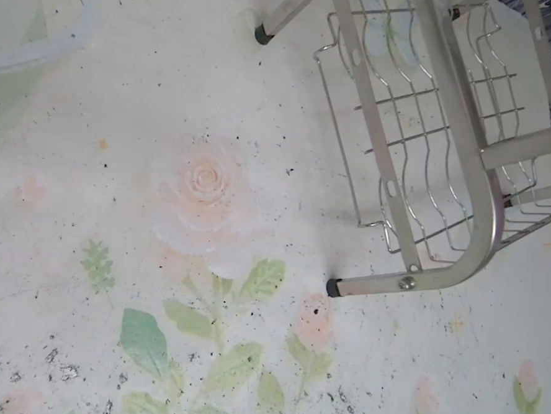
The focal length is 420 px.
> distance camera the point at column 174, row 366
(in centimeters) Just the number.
29.4
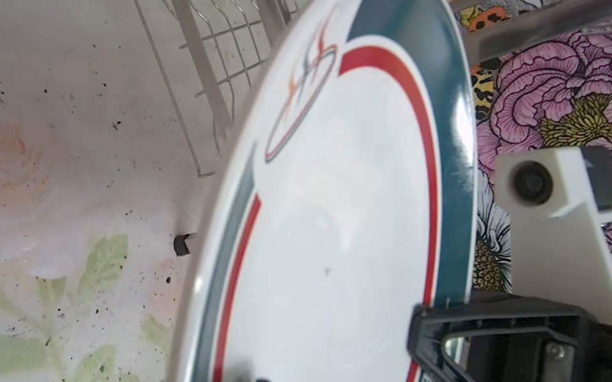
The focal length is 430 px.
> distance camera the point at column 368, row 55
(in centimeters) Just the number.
12.2
